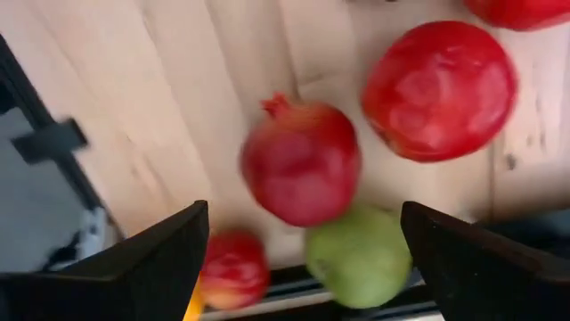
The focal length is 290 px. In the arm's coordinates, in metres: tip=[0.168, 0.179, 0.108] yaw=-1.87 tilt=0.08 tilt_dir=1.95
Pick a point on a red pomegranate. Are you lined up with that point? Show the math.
Red pomegranate: pixel (301, 162)
Where the gripper would land: (309, 164)
Offset right in the image: about -0.004 m
Offset up in the image: about 0.001 m
Image right, in the arm's axes = (cos(yaw), sin(yaw)) = (cos(-1.87), sin(-1.87)) = (-0.295, -0.956)
Image up, in the arm's axes = (-sin(yaw), cos(yaw)) = (0.956, -0.295)
Move = offset right * image right + offset up * image up = -0.004 * (-0.295, -0.956) + 0.001 * (0.956, -0.295) = (0.002, 0.004) m
Goal = tip + move = (0.168, 0.179) + (0.002, 0.004) = (0.170, 0.183) m
Length of the move = sqrt(0.002^2 + 0.004^2) = 0.004 m
Lined up (within 0.02 m)? 0.004 < 0.02, so yes
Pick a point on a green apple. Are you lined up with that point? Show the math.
Green apple: pixel (359, 257)
Where the gripper would land: (309, 164)
Offset right in the image: about 0.035 m
Offset up in the image: about -0.069 m
Image right, in the arm's axes = (cos(yaw), sin(yaw)) = (cos(-1.87), sin(-1.87)) = (-0.295, -0.956)
Image up, in the arm's axes = (-sin(yaw), cos(yaw)) = (0.956, -0.295)
Move = offset right * image right + offset up * image up = 0.035 * (-0.295, -0.956) + (-0.069) * (0.956, -0.295) = (-0.076, -0.013) m
Goal = tip + move = (0.168, 0.179) + (-0.076, -0.013) = (0.092, 0.166) m
Length of the move = sqrt((-0.076)^2 + (-0.013)^2) = 0.077 m
Lined up (within 0.02 m)? 0.077 >= 0.02, so no
